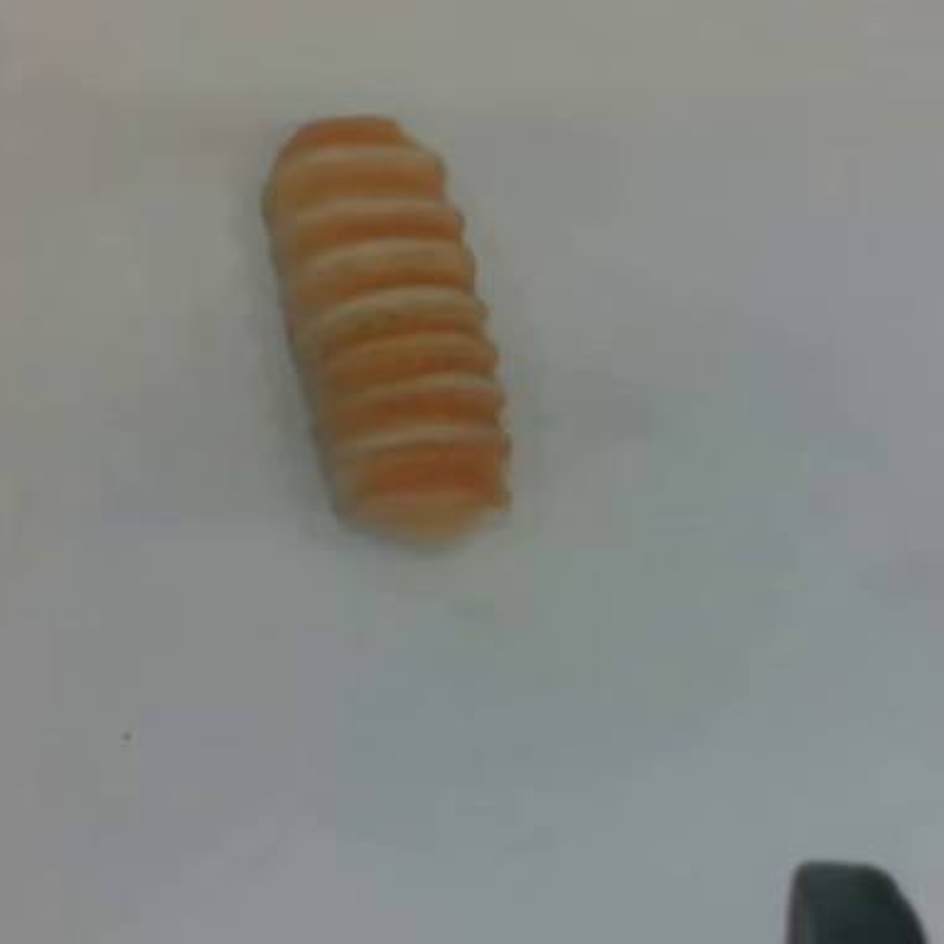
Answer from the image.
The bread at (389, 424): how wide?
6.4 cm
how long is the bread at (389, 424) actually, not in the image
14.7 cm
